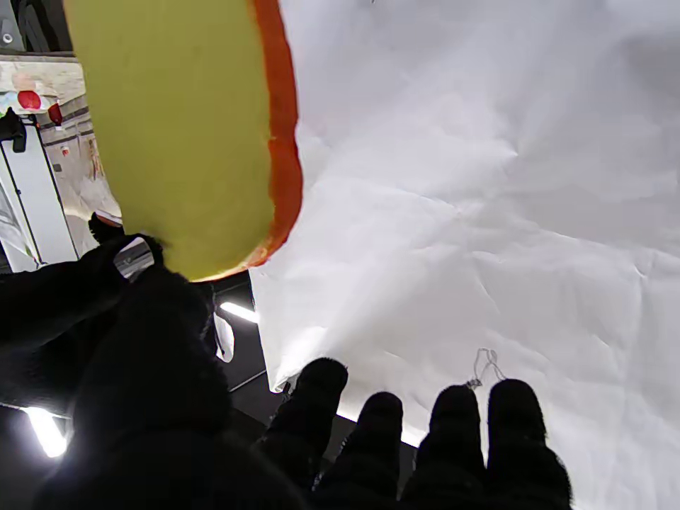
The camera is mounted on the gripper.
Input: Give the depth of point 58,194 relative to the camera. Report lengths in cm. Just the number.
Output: 289.3
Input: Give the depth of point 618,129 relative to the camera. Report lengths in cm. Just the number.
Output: 63.7
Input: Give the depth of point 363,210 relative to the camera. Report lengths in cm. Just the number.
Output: 91.2
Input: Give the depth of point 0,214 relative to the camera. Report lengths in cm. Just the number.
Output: 329.3
